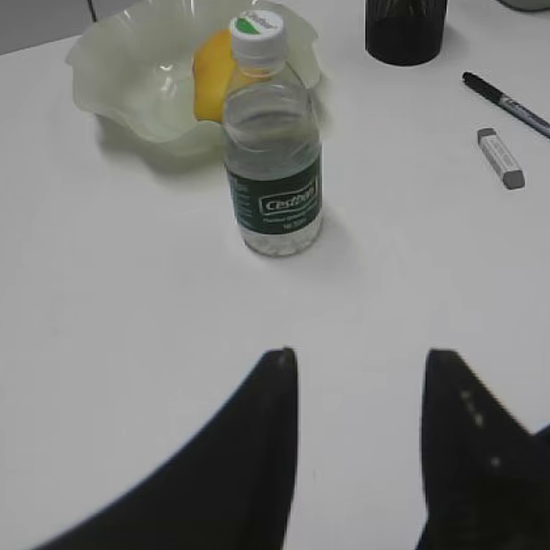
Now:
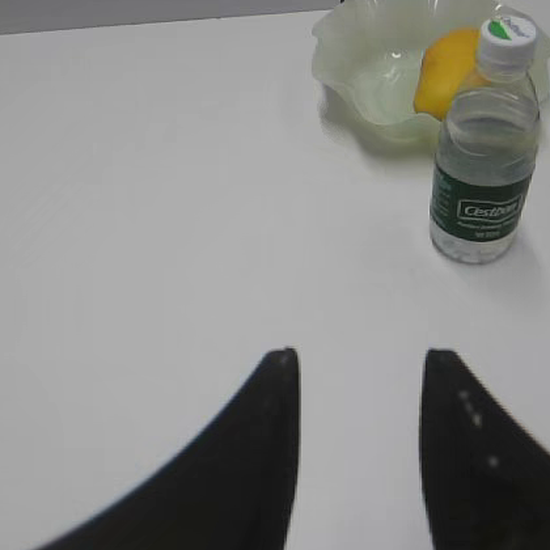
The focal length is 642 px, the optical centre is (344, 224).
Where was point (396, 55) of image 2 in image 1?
[166, 68]
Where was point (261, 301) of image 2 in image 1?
[80, 357]
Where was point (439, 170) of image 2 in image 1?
[231, 174]
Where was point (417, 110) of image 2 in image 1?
[198, 118]
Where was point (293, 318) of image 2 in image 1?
[121, 364]
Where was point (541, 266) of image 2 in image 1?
[353, 240]
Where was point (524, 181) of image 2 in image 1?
[314, 164]
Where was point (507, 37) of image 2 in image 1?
[256, 31]
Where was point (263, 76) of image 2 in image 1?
[25, 117]
